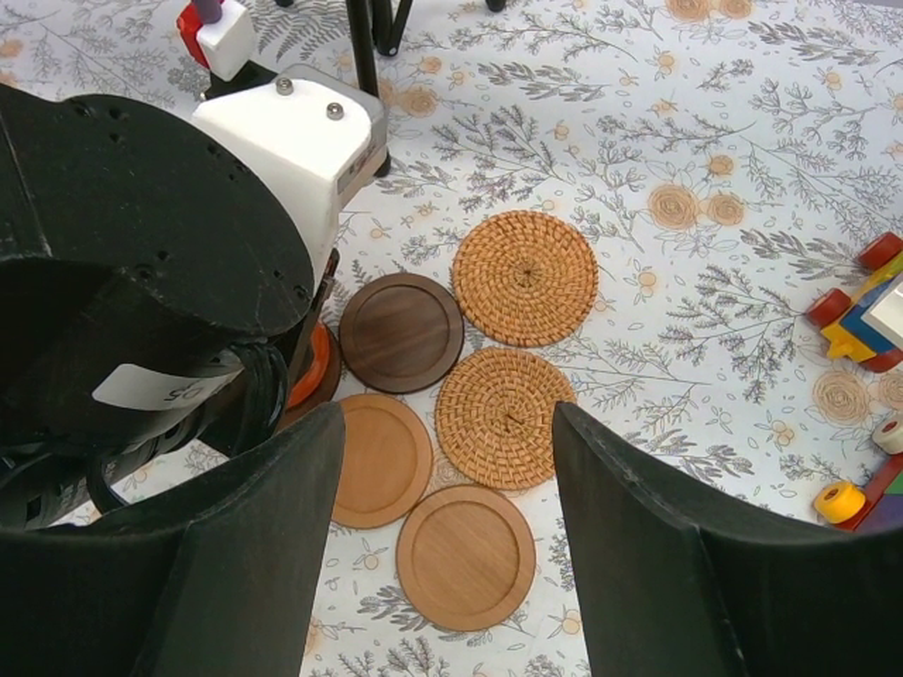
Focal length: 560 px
The lateral shift required before the jaws line up with the orange-brown wood coaster located at (387,464) is 0.043 m to the left.
The lateral shift required before the jaws line up with the dark brown coaster located at (402,323) is 0.035 m to the left.
From where the picture was taken, the dark brown coaster located at (402,323) is about 0.399 m away.
